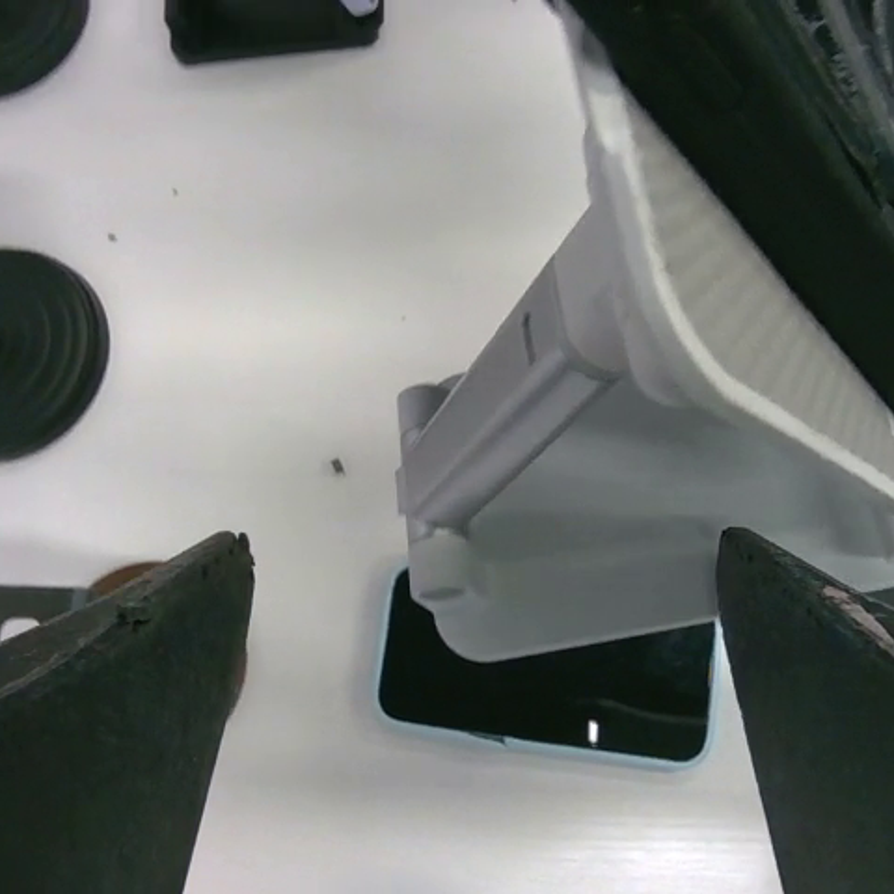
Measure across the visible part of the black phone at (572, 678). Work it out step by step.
Actual size ≈ 14.6 cm
Edges: (383, 646), (711, 702)
Apparent size = √((711 − 383)² + (702 − 646)²) = 333 px
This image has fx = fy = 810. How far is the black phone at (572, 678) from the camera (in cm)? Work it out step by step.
Distance from the camera = focal length × actual size ÷ apparent size = 810 × 14.6 ÷ 333 = 35.5 cm
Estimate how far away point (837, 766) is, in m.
0.10
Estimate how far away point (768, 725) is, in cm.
12.1
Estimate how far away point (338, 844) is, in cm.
35.7
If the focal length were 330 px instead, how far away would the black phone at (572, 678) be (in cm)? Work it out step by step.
Distance from the camera = focal length × actual size ÷ apparent size = 330 × 14.6 ÷ 333 = 14.5 cm
